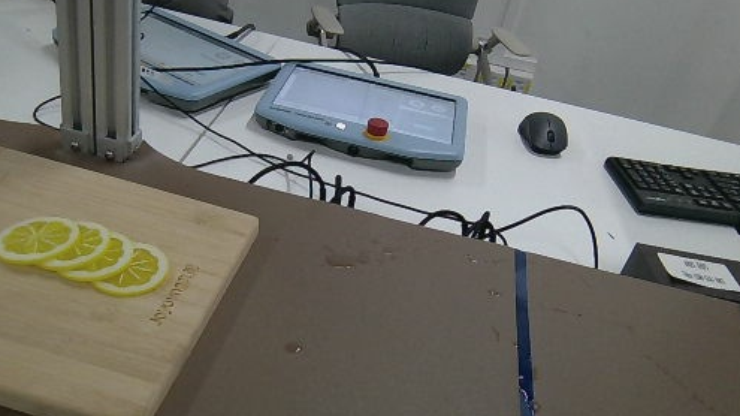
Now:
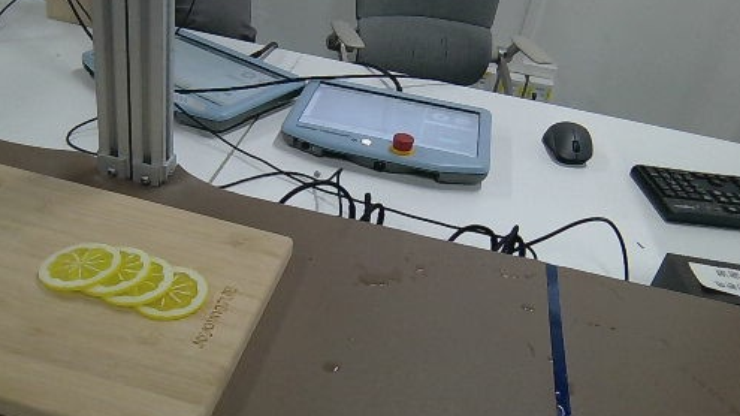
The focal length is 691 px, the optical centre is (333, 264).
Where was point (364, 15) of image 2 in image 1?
[344, 2]
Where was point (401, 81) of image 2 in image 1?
[378, 67]
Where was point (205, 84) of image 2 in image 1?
[178, 63]
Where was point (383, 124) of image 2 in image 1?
[358, 109]
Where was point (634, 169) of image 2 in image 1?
[608, 161]
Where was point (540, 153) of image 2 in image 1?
[515, 142]
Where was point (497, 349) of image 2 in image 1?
[462, 333]
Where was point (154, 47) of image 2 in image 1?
[119, 21]
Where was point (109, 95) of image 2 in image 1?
[73, 68]
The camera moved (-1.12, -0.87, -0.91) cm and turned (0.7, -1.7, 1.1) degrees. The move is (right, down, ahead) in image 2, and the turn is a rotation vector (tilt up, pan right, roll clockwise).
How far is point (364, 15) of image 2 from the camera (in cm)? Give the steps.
Same point in image 1: (344, 2)
Lens distortion: small
With the camera's turn undone = (344, 2) rotated by (-0.7, 1.7, -1.1) degrees = (359, 11)
Shift in x = 359 - 364 = -5 px, too small to triangulate
Estimated depth ≈ 195.5 cm
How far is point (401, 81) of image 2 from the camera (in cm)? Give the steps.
Same point in image 1: (378, 67)
Lens distortion: small
With the camera's turn undone = (378, 67) rotated by (-0.7, 1.7, -1.1) degrees = (395, 75)
Shift in x = 395 - 401 = -6 px, too small to triangulate
Estimated depth ≈ 120.7 cm
